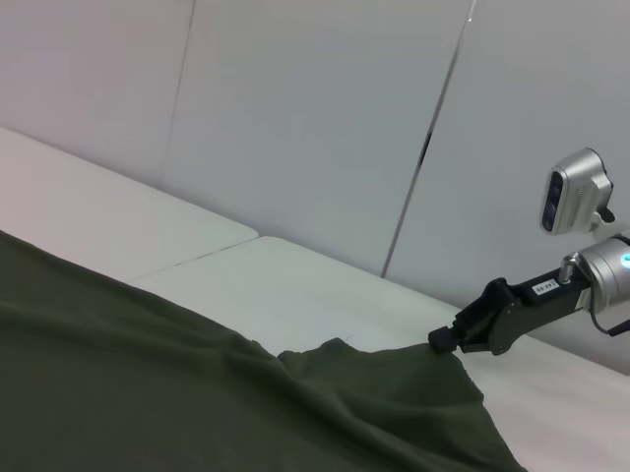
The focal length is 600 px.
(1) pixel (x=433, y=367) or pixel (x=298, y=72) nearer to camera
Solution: Pixel (x=433, y=367).
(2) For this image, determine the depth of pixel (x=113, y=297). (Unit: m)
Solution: Around 0.542 m.
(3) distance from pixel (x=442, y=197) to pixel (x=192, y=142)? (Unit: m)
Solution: Around 0.385 m.
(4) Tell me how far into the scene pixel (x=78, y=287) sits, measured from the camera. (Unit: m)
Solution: Around 0.546 m.
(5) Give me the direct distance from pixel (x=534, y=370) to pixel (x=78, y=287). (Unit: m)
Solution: Around 0.477 m.
